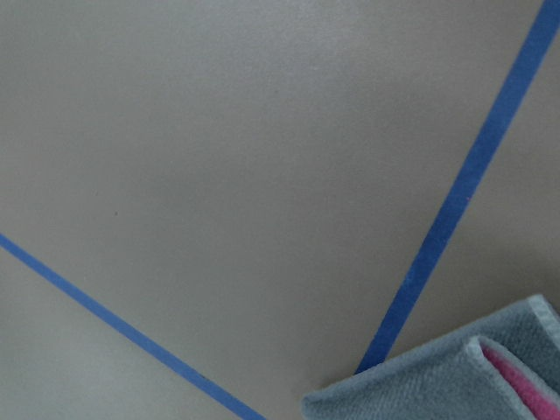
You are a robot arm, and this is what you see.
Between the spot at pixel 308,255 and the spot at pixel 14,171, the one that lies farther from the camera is the spot at pixel 14,171.
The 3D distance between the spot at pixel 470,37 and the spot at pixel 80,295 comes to 28.5 cm.
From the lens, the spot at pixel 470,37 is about 18.3 cm away.
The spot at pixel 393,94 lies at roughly 19.8 cm from the camera.
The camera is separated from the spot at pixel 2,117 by 30.6 cm.
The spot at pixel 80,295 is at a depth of 28.4 cm.
